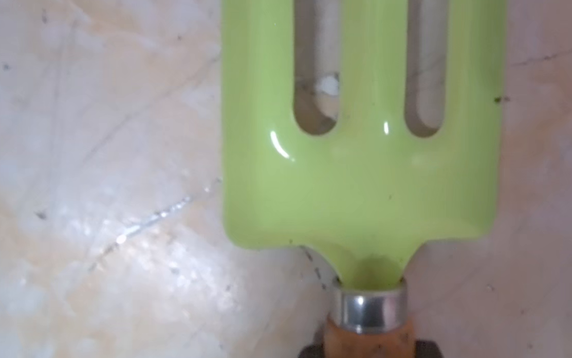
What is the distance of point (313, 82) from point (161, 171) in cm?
4.6

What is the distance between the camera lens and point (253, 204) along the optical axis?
0.088m

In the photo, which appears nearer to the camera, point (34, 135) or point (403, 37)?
point (403, 37)

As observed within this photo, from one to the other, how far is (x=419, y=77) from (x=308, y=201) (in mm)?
45

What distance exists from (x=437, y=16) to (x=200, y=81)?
0.066 metres

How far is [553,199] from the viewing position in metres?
0.089

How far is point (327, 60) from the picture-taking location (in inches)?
3.66

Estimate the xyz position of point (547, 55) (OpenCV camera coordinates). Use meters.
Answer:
(0.075, -0.034, 0.085)

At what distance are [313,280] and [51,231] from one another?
6.9cm

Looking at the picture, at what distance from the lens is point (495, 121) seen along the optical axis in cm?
8.0

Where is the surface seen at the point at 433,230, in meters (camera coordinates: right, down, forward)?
(0.038, 0.012, 0.082)

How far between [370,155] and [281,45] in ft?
0.108

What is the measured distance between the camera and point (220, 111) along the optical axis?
98 millimetres

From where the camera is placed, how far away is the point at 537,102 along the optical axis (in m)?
0.087

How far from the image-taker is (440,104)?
0.090 m

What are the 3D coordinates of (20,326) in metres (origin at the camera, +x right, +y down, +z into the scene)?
(-0.067, 0.036, 0.109)

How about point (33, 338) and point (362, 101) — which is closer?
point (362, 101)

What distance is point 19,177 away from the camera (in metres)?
0.105

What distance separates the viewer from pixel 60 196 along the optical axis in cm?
10.4

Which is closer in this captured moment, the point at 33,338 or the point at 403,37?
the point at 403,37
